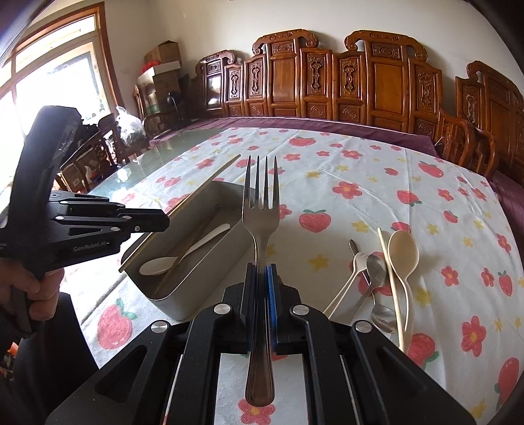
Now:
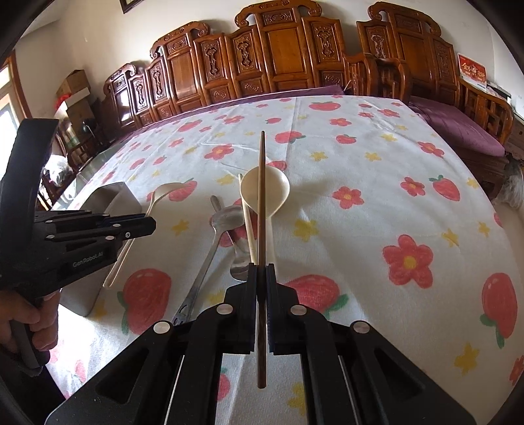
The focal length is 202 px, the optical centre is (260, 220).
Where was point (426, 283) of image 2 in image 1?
[477, 353]
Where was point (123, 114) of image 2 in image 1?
[211, 98]
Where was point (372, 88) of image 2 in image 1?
[466, 158]
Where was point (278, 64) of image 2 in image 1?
[379, 99]
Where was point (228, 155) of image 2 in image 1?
[357, 198]
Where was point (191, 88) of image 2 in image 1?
[289, 95]
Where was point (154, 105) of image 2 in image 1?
[247, 99]
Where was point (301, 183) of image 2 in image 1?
[421, 253]
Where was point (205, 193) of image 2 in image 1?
[341, 234]
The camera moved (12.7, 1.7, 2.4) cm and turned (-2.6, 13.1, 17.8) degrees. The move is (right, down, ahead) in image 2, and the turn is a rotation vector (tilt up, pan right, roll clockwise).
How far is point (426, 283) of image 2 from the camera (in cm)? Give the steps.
Same point in image 1: (477, 353)
Lens distortion: too large to triangulate
Depth by eye ~ 12.4 cm
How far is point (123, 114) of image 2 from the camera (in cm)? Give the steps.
Same point in image 1: (211, 98)
Lens distortion: too large to triangulate
Depth by eye ~ 132.6 cm
